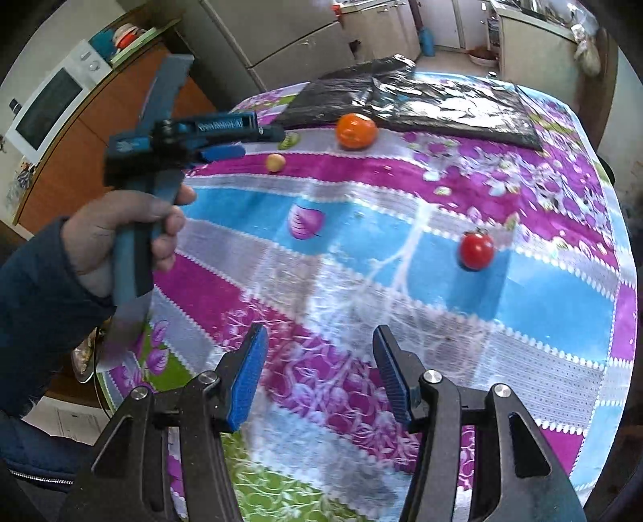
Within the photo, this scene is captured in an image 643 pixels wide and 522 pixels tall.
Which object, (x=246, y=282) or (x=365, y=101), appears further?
(x=365, y=101)

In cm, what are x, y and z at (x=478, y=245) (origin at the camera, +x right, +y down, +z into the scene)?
(11.8, -1.7, 15.7)

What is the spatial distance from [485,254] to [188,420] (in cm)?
19.9

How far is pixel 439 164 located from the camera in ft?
0.738

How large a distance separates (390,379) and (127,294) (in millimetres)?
189

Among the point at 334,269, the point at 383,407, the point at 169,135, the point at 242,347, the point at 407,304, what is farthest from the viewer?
the point at 334,269

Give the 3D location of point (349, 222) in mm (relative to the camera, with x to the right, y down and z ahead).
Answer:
(26, -41, 219)

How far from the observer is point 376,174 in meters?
0.243

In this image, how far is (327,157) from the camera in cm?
28.8

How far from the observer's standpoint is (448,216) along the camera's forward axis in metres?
0.199

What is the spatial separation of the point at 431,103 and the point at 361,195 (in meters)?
0.182

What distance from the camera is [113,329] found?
0.698 ft

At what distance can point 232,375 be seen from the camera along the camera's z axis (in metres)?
0.079

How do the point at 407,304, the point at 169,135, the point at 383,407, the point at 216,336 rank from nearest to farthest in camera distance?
1. the point at 169,135
2. the point at 383,407
3. the point at 407,304
4. the point at 216,336

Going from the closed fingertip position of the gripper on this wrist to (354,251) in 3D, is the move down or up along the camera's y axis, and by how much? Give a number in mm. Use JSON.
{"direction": "up", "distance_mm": 51}

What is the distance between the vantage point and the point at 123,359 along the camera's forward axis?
0.284m

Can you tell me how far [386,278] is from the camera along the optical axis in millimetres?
198

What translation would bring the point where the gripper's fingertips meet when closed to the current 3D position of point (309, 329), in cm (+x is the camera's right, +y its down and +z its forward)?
(-1.0, 1.2, 6.5)

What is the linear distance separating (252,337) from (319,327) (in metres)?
0.094

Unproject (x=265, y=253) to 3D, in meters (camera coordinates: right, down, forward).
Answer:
(-0.059, -0.016, 0.258)

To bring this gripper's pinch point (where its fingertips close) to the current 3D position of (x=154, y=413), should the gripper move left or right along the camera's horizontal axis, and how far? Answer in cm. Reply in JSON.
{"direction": "left", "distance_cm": 5.6}

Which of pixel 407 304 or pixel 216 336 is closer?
pixel 407 304

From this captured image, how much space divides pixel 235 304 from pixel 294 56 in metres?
0.942

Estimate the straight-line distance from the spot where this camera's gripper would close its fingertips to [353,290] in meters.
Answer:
0.080

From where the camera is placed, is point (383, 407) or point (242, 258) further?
point (242, 258)

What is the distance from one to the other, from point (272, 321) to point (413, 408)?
171 mm

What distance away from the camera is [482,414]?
0.200 ft
